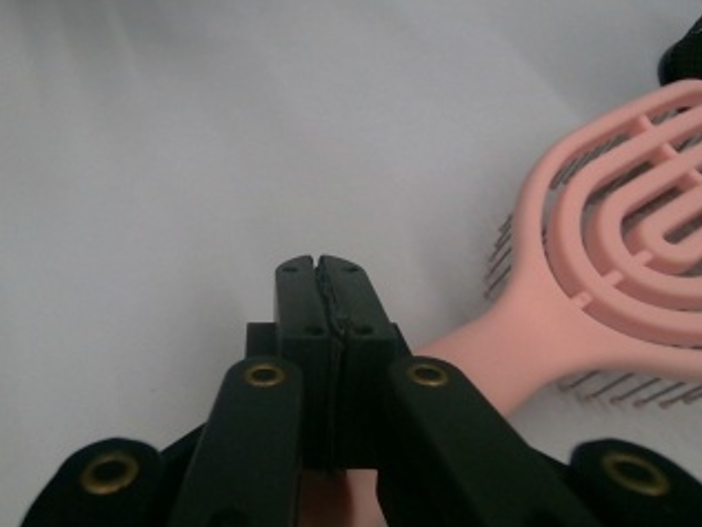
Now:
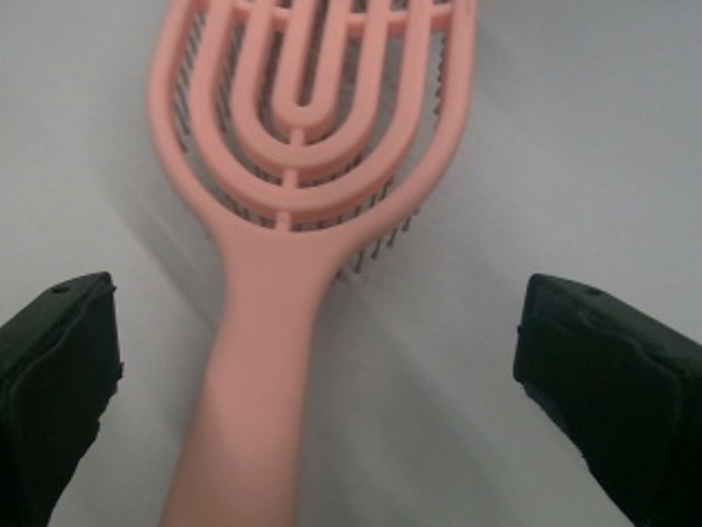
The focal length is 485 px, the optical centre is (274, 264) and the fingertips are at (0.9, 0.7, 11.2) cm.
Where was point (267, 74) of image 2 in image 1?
[565, 174]
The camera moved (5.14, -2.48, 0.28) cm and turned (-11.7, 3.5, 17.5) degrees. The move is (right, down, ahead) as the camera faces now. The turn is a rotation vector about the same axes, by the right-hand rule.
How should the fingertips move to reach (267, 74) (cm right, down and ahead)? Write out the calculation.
In image 1: (565, 174)
Lens distortion: small
Corrected for the turn = (565, 174) rotated by (11.7, -3.5, -17.5) degrees = (490, -13)
Disparity in x = 490 - 267 = 223 px
Pixels from centre = 490 - 274 = 216 px
Depth = (focal length · move right - pixels from centre · move ahead) / disparity = (485 · 5.14 - 216 · 0.28) / 223 = (2492.9 - 60.48) / 223 = 2432.42 / 223 = 10.9 cm
Right of the camera = (x - centre x) · depth / focal length = (267 - 274) · 10.9 / 485 = -0.2 cm
Down from the camera = (y - centre y) · depth / focal length = (74 - 264) · 10.9 / 485 = -4.3 cm
From the fingertips = (right, down, depth) - fingertips = (-0.2, -4.3, 10.9) - (0.9, 0.7, 11.2) = (-1.1, -5.0, -0.3) cm
Between the fingers? no
